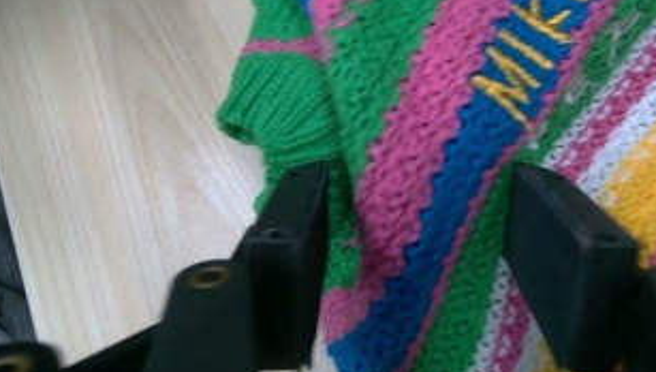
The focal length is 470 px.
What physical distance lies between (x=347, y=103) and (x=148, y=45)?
120 millimetres

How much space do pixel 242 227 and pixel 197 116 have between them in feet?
0.150

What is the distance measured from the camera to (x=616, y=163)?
89 mm

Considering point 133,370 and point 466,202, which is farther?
point 466,202

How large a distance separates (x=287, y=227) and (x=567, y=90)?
64mm

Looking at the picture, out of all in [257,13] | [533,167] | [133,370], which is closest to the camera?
[133,370]

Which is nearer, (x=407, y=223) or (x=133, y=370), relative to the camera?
(x=133, y=370)

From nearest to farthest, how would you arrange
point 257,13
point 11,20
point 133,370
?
point 133,370 → point 257,13 → point 11,20

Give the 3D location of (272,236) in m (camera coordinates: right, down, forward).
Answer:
(-0.008, 0.007, 0.071)

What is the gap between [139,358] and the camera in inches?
2.53

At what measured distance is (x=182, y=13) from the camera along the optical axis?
183 millimetres

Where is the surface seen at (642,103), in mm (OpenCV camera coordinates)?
(64, -17, 88)

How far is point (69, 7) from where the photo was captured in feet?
0.681

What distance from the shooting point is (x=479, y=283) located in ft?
0.300

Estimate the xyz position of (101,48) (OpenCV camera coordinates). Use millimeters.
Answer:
(-91, -56, 194)

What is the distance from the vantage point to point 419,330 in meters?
0.093

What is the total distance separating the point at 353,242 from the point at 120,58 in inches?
5.44

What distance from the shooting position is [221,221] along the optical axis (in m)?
0.155

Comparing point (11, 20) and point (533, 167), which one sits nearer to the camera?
point (533, 167)

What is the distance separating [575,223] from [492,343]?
35 mm

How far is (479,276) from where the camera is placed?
92mm

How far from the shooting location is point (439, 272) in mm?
92
